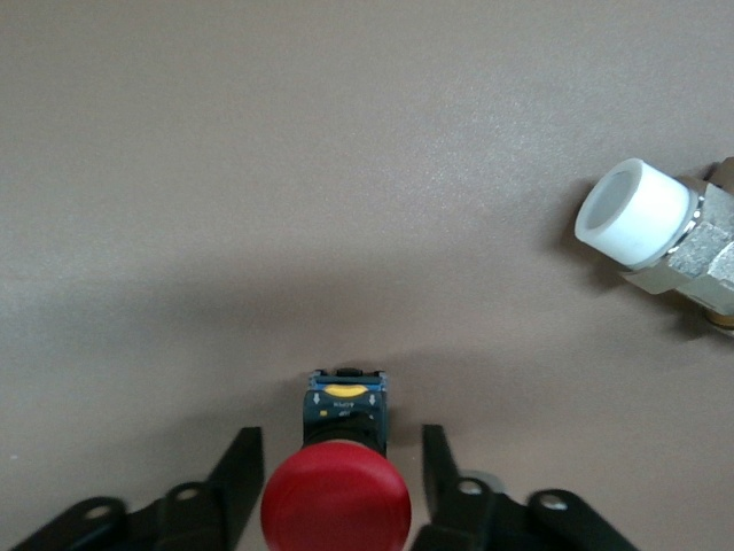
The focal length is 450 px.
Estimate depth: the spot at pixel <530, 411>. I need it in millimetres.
Roughly 187 millimetres from the viewpoint.
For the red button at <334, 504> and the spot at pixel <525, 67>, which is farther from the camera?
The spot at pixel <525, 67>.
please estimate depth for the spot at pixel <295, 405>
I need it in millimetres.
Estimated at 185 millimetres.
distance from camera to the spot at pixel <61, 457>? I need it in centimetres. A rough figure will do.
The camera is 19 centimetres from the spot at pixel <61, 457>.
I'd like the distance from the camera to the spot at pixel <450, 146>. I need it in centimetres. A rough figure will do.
Its depth is about 18 centimetres.
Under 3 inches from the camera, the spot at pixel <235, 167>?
nope
